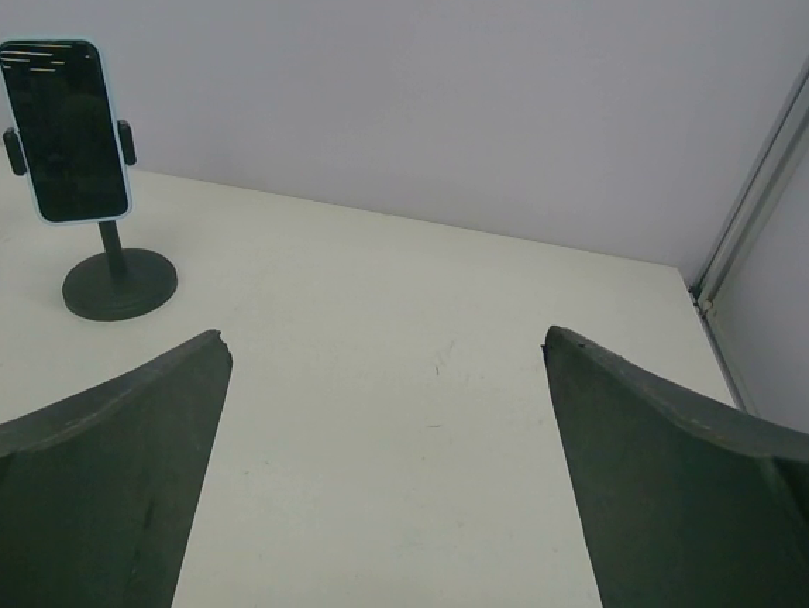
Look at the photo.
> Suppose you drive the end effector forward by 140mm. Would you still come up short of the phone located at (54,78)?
yes
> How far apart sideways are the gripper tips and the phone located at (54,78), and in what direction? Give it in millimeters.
262 to the left
